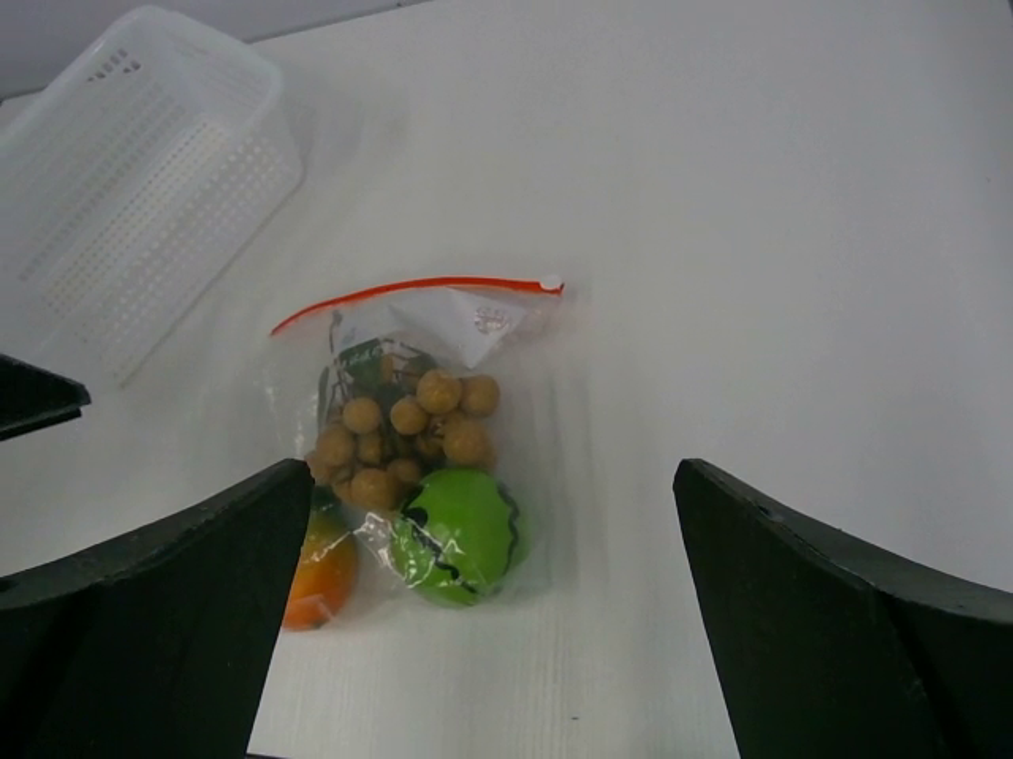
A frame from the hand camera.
Which side of the photo, top or bottom, should a crop start from so that the green ball disappears before the red-orange zip strip? Bottom
Sorting the green ball and the red-orange zip strip by pixel row counted from the top, largest first, which ends up first in the list: the green ball or the red-orange zip strip? The green ball
